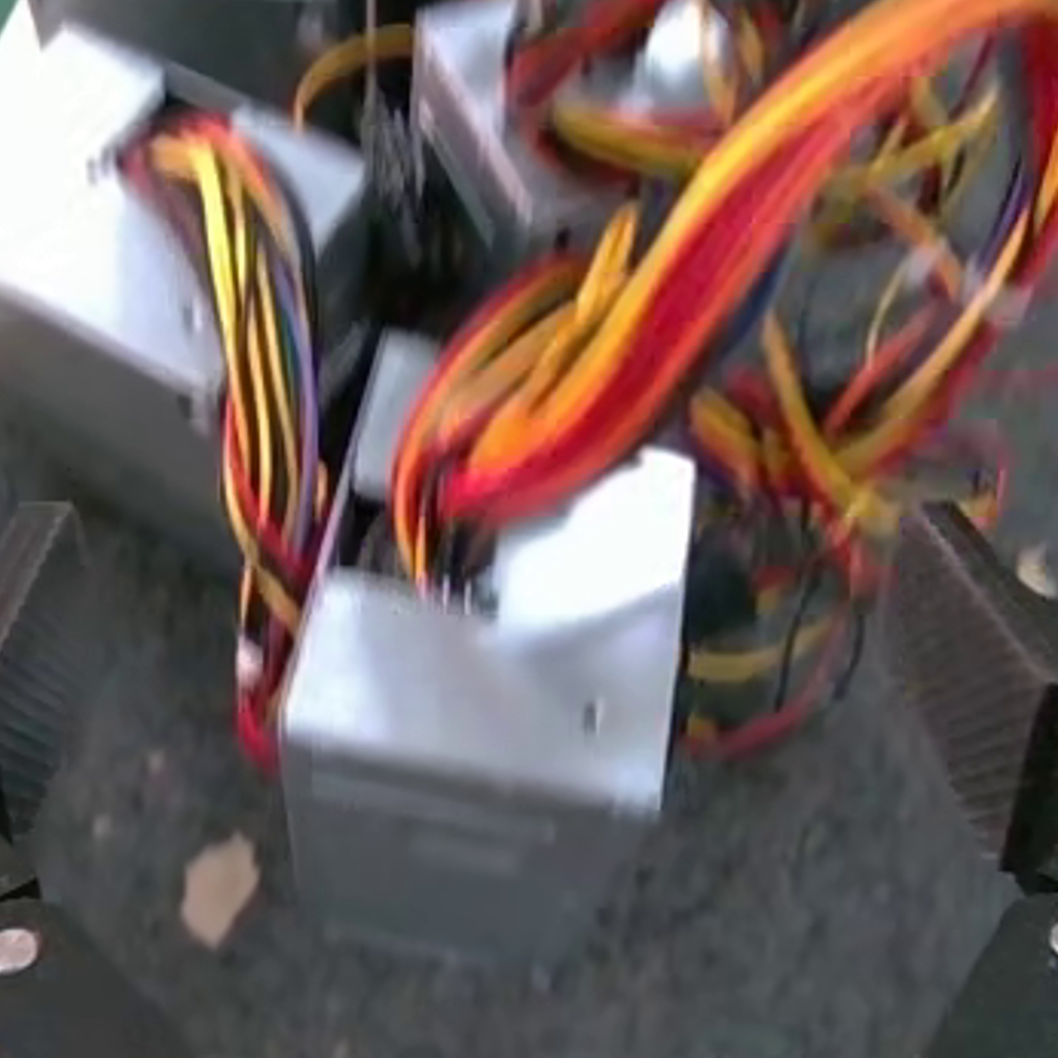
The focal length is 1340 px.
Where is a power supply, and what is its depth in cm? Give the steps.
Position in the image: (487, 698)
Endpoints: (296, 678), (670, 714)
Span in the image = √((670 − 296)² + (714 − 678)²) = 376 px
True span ≈ 6.4 cm
Depth = focal length × true span ÷ span in the image = 1340 × 6.4 ÷ 376 = 22.8 cm
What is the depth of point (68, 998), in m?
0.079
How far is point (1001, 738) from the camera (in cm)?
12.2
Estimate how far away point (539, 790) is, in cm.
22.4
